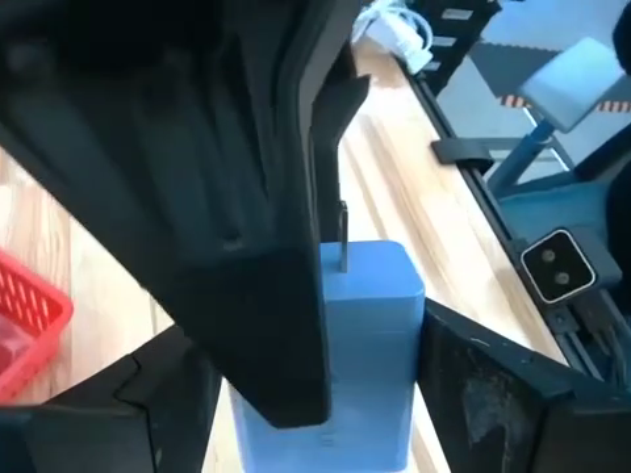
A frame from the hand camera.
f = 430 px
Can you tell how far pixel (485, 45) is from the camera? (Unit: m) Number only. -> 2.382
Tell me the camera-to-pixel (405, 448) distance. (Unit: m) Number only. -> 0.107
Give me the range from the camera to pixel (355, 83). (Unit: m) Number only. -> 0.133
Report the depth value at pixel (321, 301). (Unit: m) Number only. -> 0.069
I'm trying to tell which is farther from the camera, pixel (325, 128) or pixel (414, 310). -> pixel (325, 128)
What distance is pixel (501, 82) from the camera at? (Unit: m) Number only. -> 2.218
